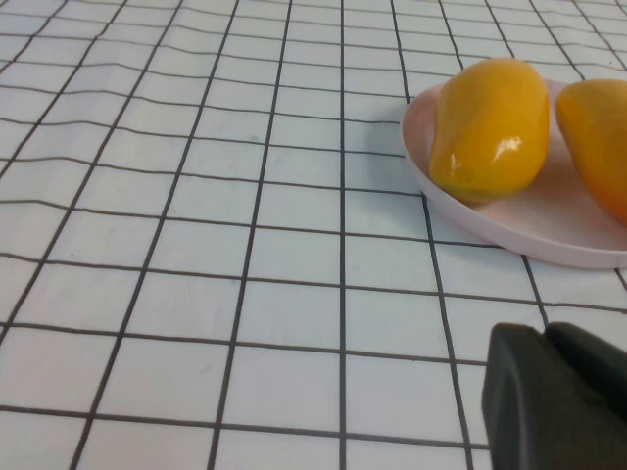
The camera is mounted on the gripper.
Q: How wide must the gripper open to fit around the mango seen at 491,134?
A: 0.061 m
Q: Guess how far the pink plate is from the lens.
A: 0.337 m
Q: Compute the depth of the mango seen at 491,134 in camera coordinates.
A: 0.305 m
